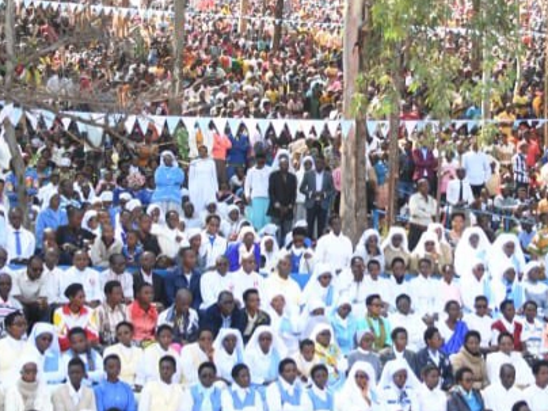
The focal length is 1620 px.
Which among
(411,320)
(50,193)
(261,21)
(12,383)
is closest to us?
(12,383)

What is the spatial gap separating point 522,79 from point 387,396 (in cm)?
1897

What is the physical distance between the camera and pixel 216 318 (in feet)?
49.3

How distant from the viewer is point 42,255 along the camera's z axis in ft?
50.8

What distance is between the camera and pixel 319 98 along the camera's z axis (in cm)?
2646

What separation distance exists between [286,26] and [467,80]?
563 inches

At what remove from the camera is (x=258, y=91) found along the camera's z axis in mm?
27658

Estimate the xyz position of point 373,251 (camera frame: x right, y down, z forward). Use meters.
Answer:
(1.05, 0.49, 17.13)

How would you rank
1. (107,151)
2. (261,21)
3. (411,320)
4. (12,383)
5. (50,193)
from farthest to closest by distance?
(261,21), (107,151), (50,193), (411,320), (12,383)

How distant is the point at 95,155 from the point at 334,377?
8900mm

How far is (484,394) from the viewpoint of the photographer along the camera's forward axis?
47.3 ft

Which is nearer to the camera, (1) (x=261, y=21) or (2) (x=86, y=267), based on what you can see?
(2) (x=86, y=267)

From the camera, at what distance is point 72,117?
1775cm

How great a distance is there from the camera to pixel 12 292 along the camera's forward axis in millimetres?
14950

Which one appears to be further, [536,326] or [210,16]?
[210,16]

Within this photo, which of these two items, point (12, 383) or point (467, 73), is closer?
point (12, 383)

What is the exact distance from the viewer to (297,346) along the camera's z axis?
1473 cm

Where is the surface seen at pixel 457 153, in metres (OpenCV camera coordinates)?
(2.51, -0.71, 22.09)

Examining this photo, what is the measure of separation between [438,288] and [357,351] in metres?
2.13

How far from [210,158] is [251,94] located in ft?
20.4

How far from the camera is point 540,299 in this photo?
1657 cm

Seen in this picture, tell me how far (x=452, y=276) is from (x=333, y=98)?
10980mm

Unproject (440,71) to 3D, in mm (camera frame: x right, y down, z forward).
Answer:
(2143, -1738, 20846)
